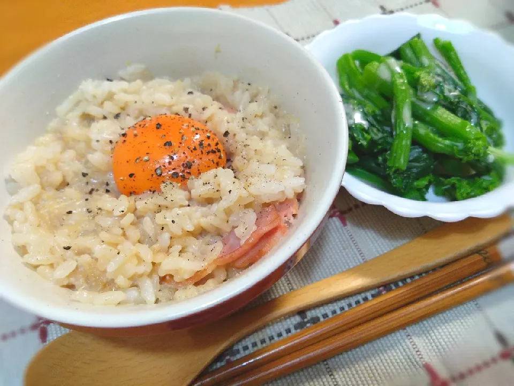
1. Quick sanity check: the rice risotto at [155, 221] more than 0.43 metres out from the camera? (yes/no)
no
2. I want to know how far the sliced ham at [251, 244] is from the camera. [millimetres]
168 millimetres
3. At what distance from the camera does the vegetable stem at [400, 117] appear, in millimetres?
227 millimetres
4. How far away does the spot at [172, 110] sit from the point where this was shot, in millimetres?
204 millimetres
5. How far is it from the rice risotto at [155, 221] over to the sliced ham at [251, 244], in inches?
1.3 inches
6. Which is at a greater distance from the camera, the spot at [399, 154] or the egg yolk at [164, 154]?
the spot at [399, 154]
